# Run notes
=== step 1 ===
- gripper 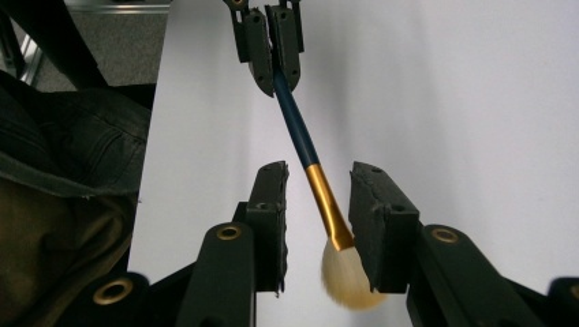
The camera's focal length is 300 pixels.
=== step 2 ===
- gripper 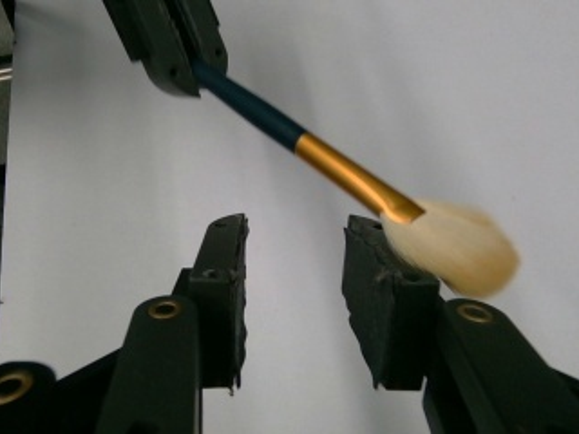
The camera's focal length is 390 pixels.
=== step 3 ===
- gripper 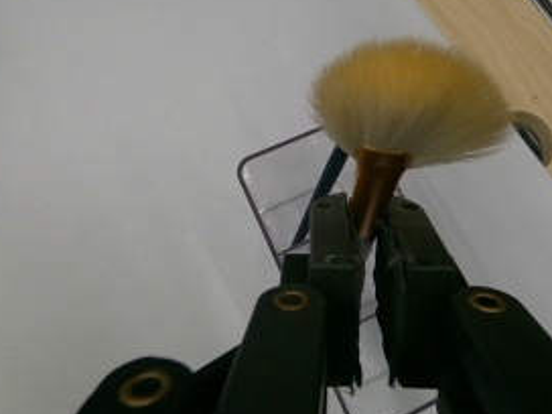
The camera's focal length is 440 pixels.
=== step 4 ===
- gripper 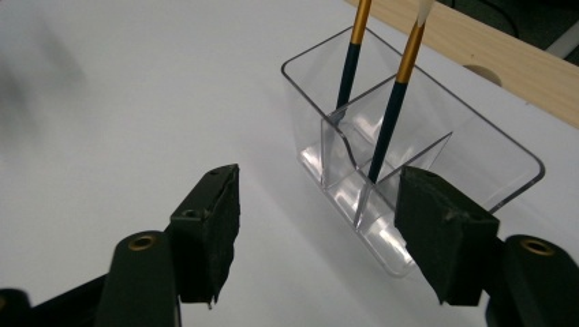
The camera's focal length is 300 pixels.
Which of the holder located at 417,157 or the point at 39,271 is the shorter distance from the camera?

Looks like the holder located at 417,157.

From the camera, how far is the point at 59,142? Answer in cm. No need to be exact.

The point at 59,142 sits about 31 cm away.

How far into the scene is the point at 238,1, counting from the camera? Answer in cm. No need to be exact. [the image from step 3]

33 cm.

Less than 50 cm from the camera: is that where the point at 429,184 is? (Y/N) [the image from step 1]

Y

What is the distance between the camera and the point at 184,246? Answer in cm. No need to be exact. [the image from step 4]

Maybe 7 cm.

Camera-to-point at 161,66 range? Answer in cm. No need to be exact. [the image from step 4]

It's 34 cm away.

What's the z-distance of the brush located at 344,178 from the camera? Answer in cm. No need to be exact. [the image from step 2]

Maybe 8 cm.

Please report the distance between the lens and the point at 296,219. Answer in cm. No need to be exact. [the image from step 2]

I'd estimate 23 cm.

